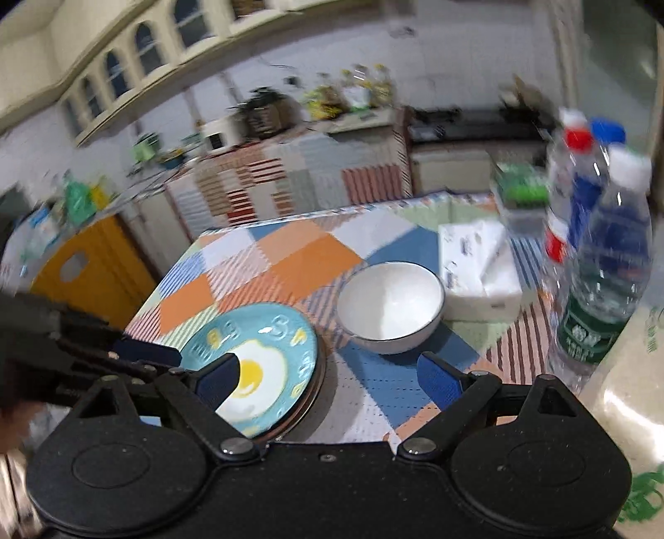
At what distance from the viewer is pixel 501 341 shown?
0.30 m

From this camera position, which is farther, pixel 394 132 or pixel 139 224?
pixel 139 224

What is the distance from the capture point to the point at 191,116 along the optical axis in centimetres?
169.1

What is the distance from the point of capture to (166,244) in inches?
76.67

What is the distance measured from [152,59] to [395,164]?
1.53 m

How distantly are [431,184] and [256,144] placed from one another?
0.93m

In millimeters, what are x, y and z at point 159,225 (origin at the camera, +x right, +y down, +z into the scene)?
(-1135, -414, 1837)

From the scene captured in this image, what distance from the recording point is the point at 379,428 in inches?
11.02

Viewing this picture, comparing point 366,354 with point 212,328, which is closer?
point 366,354

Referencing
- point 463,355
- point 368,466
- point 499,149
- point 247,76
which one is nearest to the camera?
point 368,466

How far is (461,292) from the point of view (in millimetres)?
317

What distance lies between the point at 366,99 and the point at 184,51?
40.50 inches

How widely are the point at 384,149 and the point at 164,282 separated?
39.26 inches

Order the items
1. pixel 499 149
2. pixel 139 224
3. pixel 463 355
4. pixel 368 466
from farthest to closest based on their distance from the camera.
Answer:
pixel 139 224 > pixel 499 149 > pixel 463 355 > pixel 368 466

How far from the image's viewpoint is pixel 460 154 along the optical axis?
44.10 inches

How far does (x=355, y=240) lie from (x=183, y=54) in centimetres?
154.4

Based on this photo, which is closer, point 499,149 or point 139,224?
point 499,149

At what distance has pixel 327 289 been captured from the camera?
46.3 centimetres

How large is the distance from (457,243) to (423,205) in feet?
0.74

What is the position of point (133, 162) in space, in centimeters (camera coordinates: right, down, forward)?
(-161.0, -102.5, 202.7)

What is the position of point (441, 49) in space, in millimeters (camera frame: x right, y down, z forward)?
(563, -1183, 1131)

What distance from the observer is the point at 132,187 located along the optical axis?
212.8 centimetres

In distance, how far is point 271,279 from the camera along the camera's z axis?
20.82 inches
